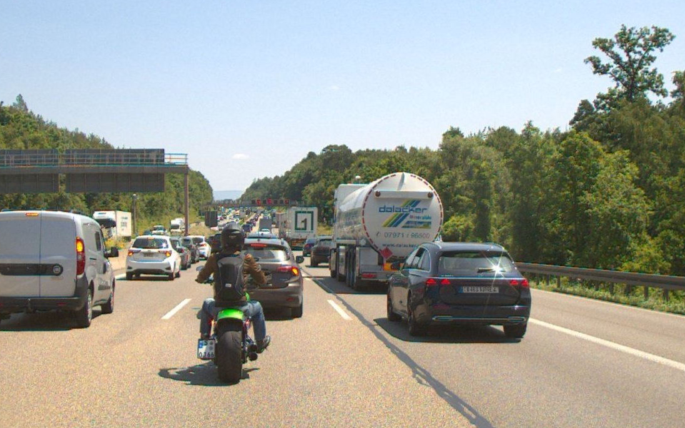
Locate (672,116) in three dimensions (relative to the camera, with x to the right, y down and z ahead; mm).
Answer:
(23013, -6500, 72154)

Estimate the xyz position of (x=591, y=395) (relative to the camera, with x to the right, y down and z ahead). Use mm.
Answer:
(2488, 1735, 10195)

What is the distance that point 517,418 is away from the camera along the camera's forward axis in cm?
881

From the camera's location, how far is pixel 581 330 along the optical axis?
694 inches

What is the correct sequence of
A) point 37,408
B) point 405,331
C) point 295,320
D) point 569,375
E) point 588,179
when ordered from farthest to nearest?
1. point 588,179
2. point 295,320
3. point 405,331
4. point 569,375
5. point 37,408

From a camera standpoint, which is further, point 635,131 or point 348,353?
point 635,131

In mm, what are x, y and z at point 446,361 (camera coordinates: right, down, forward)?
(1325, 1796, 12942)

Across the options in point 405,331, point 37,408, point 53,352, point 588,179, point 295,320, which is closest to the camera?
point 37,408

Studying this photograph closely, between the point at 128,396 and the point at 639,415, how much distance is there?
475 cm

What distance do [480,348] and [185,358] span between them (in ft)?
14.3

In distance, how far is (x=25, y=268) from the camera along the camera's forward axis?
1555 cm

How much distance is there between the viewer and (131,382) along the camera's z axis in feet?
34.8

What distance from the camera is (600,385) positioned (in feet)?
35.9

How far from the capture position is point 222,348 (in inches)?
408

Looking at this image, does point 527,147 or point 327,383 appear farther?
point 527,147

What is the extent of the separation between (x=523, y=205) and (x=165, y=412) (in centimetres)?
7191

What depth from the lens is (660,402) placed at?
32.5 ft

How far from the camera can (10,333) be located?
51.1 feet

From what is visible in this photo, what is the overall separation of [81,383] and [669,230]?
45972 millimetres

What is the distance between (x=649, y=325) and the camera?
62.0 ft

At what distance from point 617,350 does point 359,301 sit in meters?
10.9

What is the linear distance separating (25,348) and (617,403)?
801 cm

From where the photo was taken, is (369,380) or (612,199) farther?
(612,199)
